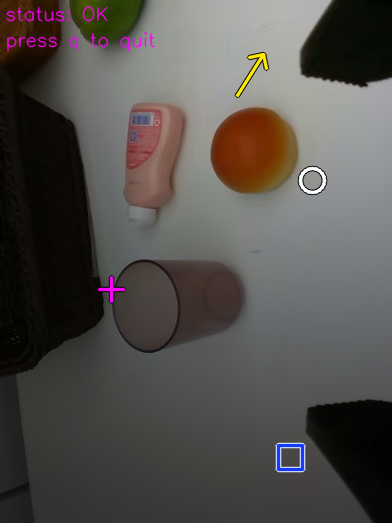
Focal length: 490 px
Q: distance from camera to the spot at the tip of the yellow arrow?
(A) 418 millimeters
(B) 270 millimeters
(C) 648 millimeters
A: A
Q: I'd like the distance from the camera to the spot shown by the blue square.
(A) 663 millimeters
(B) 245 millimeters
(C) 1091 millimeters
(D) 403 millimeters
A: D
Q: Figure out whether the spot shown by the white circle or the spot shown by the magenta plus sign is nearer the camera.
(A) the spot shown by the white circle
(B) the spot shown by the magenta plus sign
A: A
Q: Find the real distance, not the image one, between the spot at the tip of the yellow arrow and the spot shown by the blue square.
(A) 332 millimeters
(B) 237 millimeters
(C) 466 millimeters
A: A
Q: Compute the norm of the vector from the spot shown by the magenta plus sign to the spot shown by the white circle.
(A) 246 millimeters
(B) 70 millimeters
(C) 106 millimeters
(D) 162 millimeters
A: A
